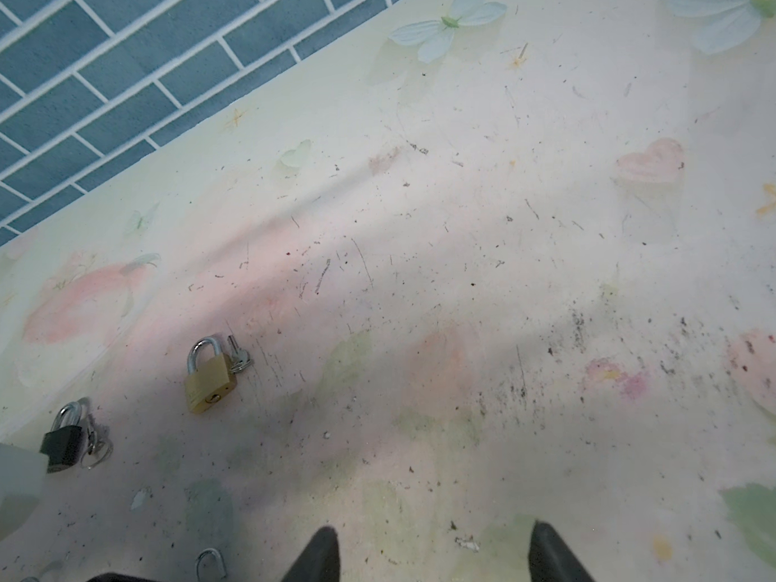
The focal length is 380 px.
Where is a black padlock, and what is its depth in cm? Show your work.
Location: (62, 441)
Edges: (55, 471), (68, 403)
Apparent span = √((68 − 55)² + (471 − 403)²) = 69 px
Actual span ≈ 5.4 cm
Depth = focal length × actual span ÷ apparent span = 380 × 5.4 ÷ 69 = 29.7 cm
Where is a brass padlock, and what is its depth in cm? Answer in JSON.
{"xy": [211, 378], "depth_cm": 26.6}
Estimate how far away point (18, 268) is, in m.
0.464
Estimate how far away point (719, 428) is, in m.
0.166
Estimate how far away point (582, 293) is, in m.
0.211
